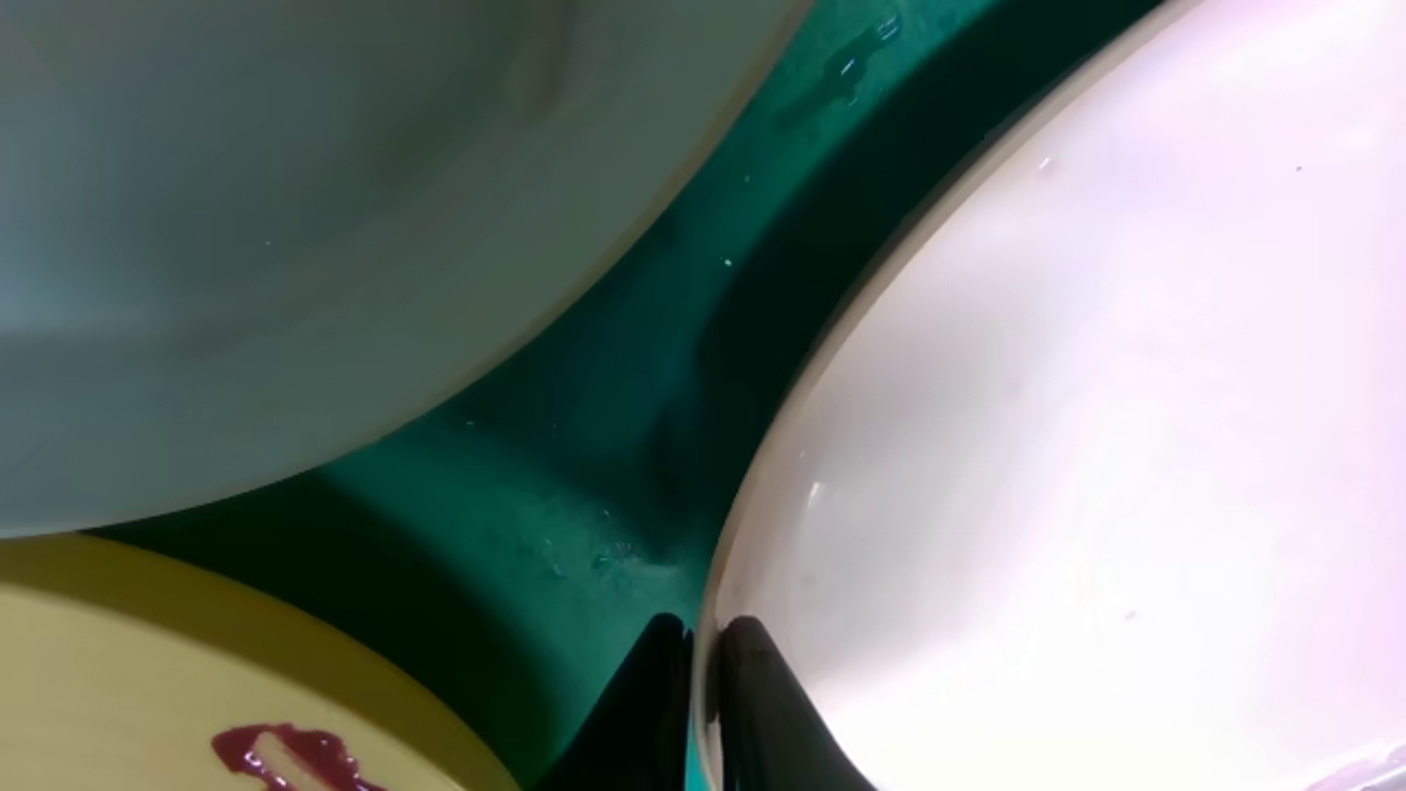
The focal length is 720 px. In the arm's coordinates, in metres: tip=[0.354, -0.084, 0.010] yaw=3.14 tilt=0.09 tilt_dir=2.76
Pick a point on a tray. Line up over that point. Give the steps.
Tray: pixel (594, 475)
Where the gripper would land: (693, 586)
Gap right in the image ≈ -0.013 m
Gap up in the image ≈ 0.020 m
Image right, in the arm's axes = (cos(yaw), sin(yaw)) = (cos(3.14), sin(3.14)) = (-1.000, 0.002)
Image up, in the arm's axes = (-sin(yaw), cos(yaw)) = (-0.002, -1.000)
Move = gap right * image right + gap up * image up = -0.013 * (-1.000, 0.002) + 0.020 * (-0.002, -1.000) = (0.013, -0.020) m
Goal = tip + move = (0.354, -0.084) + (0.013, -0.020) = (0.367, -0.104) m
Length of the move = sqrt(0.013^2 + (-0.020)^2) = 0.024 m
Lined up before moving (within 0.02 m)? 0.024 >= 0.02, so no
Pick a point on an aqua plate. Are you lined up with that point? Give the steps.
Aqua plate: pixel (308, 198)
Where the gripper would land: (693, 586)
Gap right in the image ≈ -0.041 m
Gap up in the image ≈ 0.058 m
Image right, in the arm's axes = (cos(yaw), sin(yaw)) = (cos(3.14), sin(3.14)) = (-1.000, 0.002)
Image up, in the arm's axes = (-sin(yaw), cos(yaw)) = (-0.002, -1.000)
Move = gap right * image right + gap up * image up = -0.041 * (-1.000, 0.002) + 0.058 * (-0.002, -1.000) = (0.041, -0.058) m
Goal = tip + move = (0.354, -0.084) + (0.041, -0.058) = (0.395, -0.142) m
Length of the move = sqrt(0.041^2 + (-0.058)^2) = 0.071 m
Lined up (within 0.02 m)? 0.071 >= 0.02, so no
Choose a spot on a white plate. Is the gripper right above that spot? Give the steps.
White plate: pixel (1101, 418)
Where the gripper would land: (693, 586)
Gap right in the image ≈ 0.060 m
Gap up in the image ≈ 0.024 m
Image right, in the arm's axes = (cos(yaw), sin(yaw)) = (cos(3.14), sin(3.14)) = (-1.000, 0.002)
Image up, in the arm's axes = (-sin(yaw), cos(yaw)) = (-0.002, -1.000)
Move = gap right * image right + gap up * image up = 0.060 * (-1.000, 0.002) + 0.024 * (-0.002, -1.000) = (-0.060, -0.024) m
Goal = tip + move = (0.354, -0.084) + (-0.060, -0.024) = (0.294, -0.108) m
Length of the move = sqrt((-0.060)^2 + (-0.024)^2) = 0.065 m
Lined up (within 0.02 m)? 0.065 >= 0.02, so no
